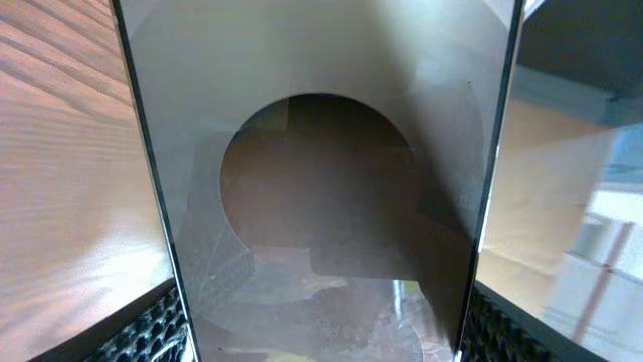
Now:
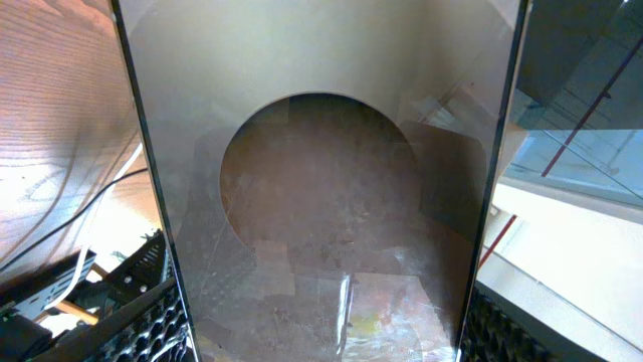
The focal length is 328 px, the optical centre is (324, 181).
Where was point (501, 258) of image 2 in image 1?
[626, 277]
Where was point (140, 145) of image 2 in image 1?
hidden
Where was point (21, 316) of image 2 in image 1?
out of view
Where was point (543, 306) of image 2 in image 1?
out of view
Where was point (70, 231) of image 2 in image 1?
hidden
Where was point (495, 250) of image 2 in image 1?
[615, 268]
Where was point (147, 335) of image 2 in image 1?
on the gripper
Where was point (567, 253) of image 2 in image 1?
out of view
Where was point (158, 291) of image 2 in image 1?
on the gripper
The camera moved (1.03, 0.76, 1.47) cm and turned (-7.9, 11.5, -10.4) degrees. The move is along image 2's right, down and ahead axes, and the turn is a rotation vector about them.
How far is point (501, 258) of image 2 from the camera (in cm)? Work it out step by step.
Match in image 1: (626, 277)
Lens distortion: small
Corrected for the turn = (626, 277) rotated by (7.9, -11.5, 10.4) degrees = (501, 259)
Shift in y = 259 - 258 = 1 px, too small to triangulate
Depth by eye ~ 279.4 cm
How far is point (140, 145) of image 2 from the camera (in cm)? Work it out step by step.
Match in image 1: hidden, so can't triangulate
Depth by eye ~ 55.9 cm
